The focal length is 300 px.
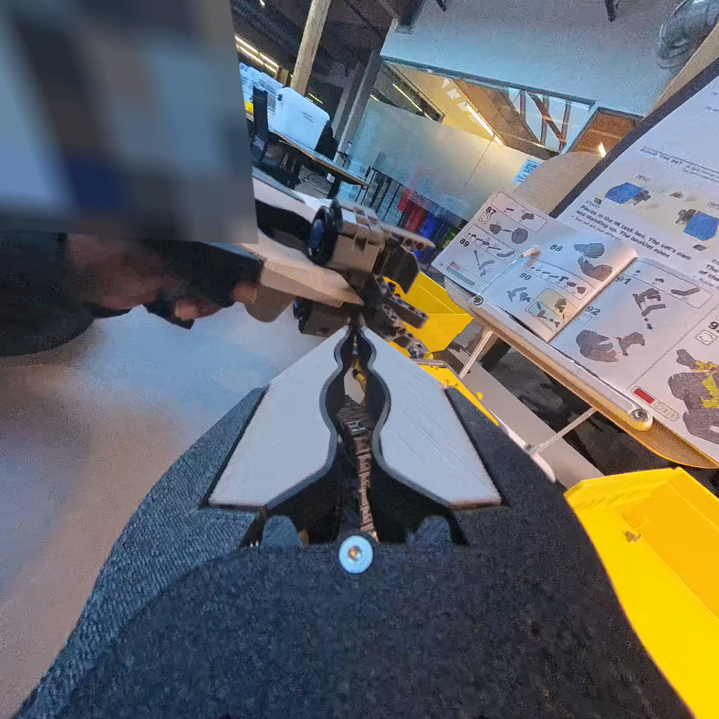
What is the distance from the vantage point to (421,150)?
470.0 centimetres

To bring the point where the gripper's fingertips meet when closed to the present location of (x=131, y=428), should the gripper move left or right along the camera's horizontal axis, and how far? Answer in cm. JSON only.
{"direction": "left", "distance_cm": 17.6}

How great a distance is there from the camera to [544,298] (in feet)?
1.097

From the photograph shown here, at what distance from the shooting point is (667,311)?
29.3 centimetres

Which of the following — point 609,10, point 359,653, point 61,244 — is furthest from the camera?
point 609,10

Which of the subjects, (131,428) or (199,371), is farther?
(199,371)

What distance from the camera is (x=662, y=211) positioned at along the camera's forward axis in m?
0.320

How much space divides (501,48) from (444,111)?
4.002ft

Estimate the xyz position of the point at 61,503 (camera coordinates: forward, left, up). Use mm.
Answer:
(181, 178, -87)

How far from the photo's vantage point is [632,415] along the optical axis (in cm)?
28.0

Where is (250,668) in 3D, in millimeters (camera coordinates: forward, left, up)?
(40, 14, -41)

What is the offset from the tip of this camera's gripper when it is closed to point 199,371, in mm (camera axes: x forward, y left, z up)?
(154, 163, -26)

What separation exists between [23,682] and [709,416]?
47.9cm

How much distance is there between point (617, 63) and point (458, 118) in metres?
2.122

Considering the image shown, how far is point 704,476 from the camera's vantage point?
168.5cm

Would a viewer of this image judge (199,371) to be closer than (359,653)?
No

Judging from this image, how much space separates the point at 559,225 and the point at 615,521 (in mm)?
403

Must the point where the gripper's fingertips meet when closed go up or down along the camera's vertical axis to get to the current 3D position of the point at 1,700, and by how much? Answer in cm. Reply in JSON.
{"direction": "down", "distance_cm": 15.5}

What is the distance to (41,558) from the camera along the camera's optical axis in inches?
6.29

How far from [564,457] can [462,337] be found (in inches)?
108.02

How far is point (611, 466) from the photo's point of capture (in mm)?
2121

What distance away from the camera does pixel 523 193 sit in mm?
392

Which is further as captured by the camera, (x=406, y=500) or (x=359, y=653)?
(x=406, y=500)

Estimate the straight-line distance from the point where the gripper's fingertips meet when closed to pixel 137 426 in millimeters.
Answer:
204

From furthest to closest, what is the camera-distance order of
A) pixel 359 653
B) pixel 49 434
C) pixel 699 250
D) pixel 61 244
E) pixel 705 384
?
pixel 699 250 → pixel 705 384 → pixel 49 434 → pixel 61 244 → pixel 359 653

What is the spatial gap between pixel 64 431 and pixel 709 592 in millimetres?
675

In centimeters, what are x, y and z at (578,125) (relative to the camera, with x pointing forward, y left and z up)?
(341.4, -247.3, 264.7)
